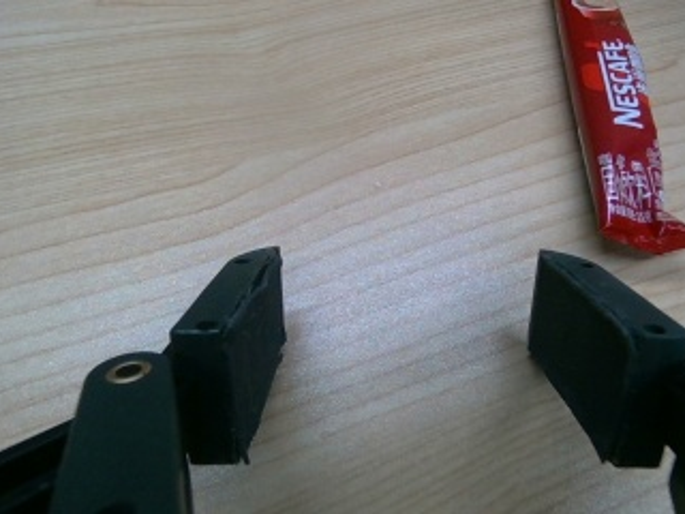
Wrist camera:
distance from camera to the glossy red foil sachet near (621, 129):
0.125 m
depth reading for the pale matt wood-grain table near (176, 138):
0.143 m
the surface at (564, 266) depth from viewpoint:
0.081 m
the surface at (653, 165) distance to camera:
0.120 m
camera-to-surface at (54, 168) distance:
0.137 m
